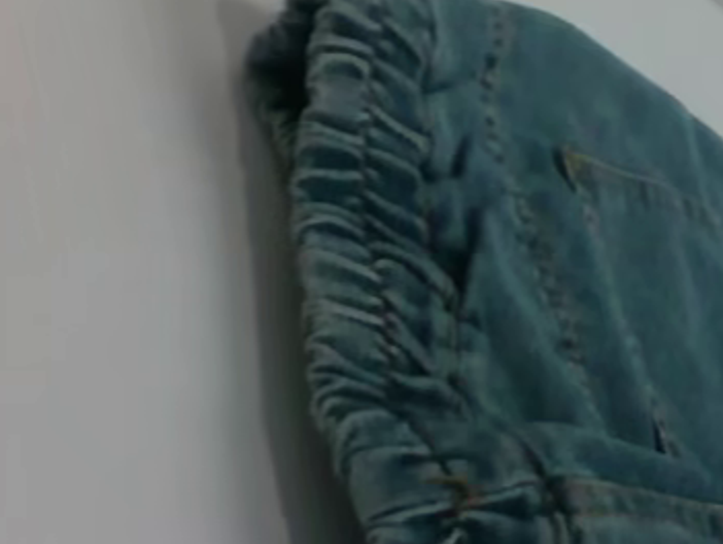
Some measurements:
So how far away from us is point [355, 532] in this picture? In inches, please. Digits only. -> 11.9
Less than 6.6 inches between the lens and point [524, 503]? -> no
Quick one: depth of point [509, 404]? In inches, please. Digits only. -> 13.3
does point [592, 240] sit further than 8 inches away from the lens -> yes
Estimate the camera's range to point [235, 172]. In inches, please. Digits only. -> 13.1
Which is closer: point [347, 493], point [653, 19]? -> point [347, 493]
